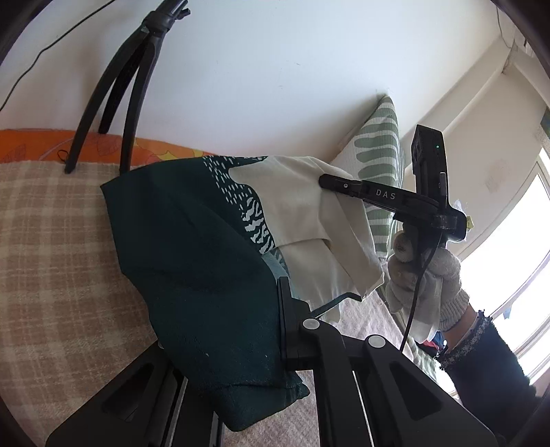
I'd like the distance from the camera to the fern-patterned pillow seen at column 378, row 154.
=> I'd say 52.5 cm.
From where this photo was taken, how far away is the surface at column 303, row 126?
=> Roughly 46.4 cm.
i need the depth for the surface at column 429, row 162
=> I'd estimate 17.0 cm.
